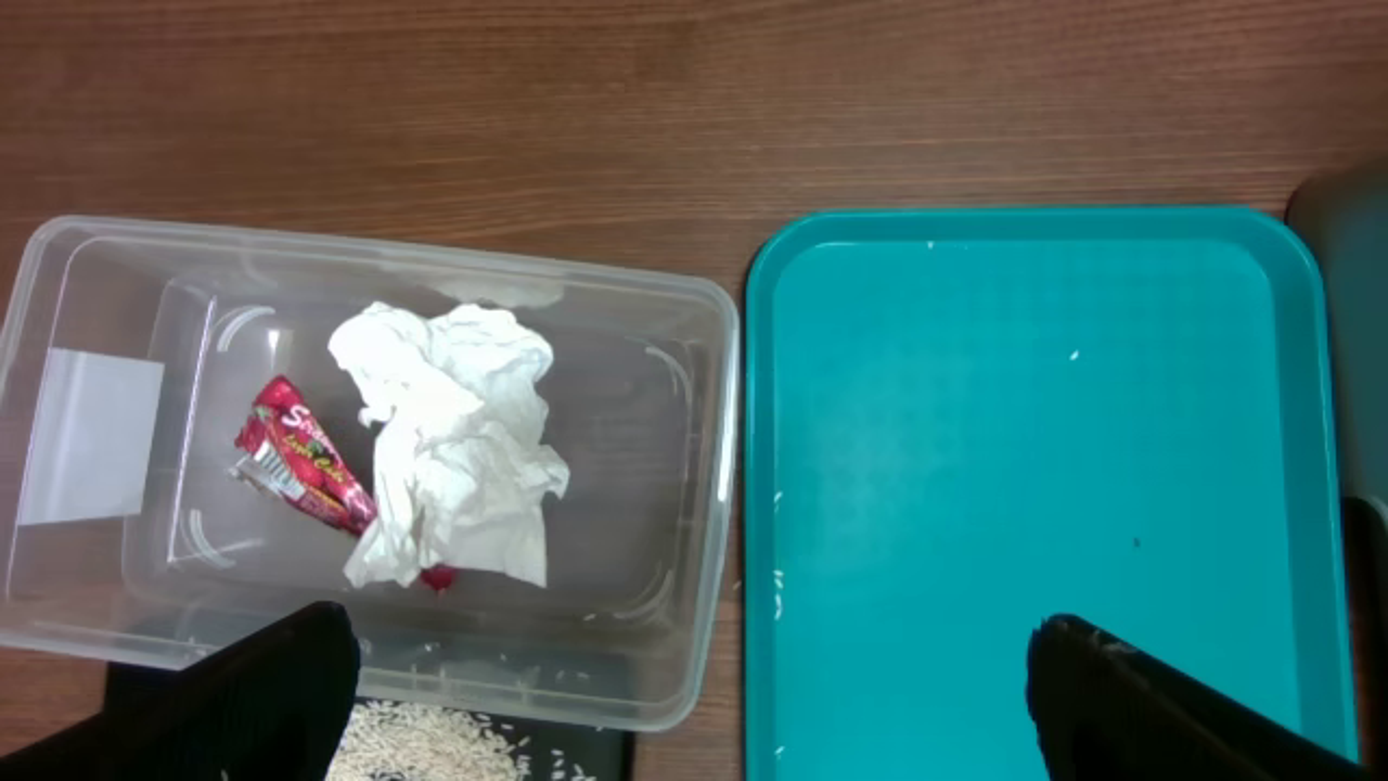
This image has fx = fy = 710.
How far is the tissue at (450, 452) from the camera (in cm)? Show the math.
Actual size ≈ 12.7 cm
Edge pixels: (440, 317), (460, 568)
Apparent size = √((460 - 440)² + (568 - 317)²) = 252 px
Distance from the camera = focal length × actual size / apparent size = 710 × 12.7 / 252 = 35.8 cm
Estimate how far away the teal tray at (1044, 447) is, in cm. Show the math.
Actual size ≈ 30.2 cm
Edge pixels: (747, 498), (1335, 490)
Apparent size = √((1335 - 747)² + (498 - 490)²) = 588 px
Distance from the camera = focal length × actual size / apparent size = 710 × 30.2 / 588 = 36.5 cm
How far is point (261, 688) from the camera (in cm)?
7.5
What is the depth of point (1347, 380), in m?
0.358
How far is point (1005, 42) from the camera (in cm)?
40.6
